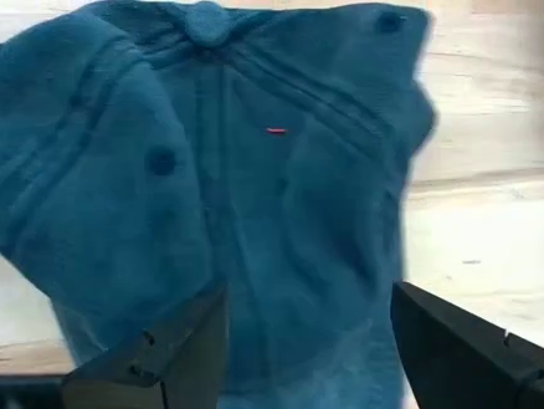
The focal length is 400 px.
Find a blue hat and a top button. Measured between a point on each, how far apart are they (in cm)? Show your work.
Blue hat: at (169, 144), depth ≈ 15.1 cm
Top button: at (208, 22), depth ≈ 15.6 cm
Gap in the image plane ≈ 5.0 cm
Depth gap = 15.6 - 15.1 = 0.5 cm
Straight-line distance = √(gap in the image plane² + depth gap²) = √(5.0² + 0.5²) = 5.0 cm
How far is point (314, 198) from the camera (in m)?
0.17
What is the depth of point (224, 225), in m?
0.17
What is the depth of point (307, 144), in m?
0.17
